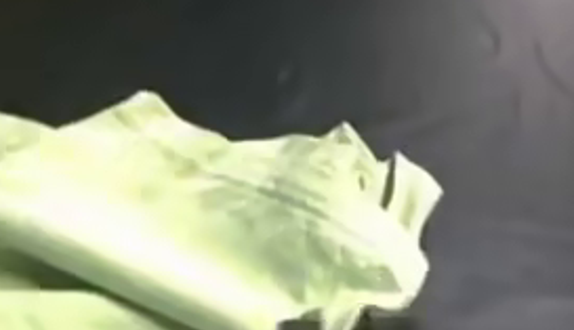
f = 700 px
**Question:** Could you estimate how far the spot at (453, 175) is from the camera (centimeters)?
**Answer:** Roughly 34.6 cm.

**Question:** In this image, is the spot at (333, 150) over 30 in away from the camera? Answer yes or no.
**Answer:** No.

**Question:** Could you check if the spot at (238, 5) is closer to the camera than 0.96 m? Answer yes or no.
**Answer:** Yes.

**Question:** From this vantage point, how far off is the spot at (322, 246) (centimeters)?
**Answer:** I'd estimate 26.0 cm.

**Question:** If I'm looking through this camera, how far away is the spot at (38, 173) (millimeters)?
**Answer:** The spot at (38, 173) sits about 282 mm away.

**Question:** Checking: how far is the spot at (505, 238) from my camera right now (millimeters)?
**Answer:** 315 mm or so.

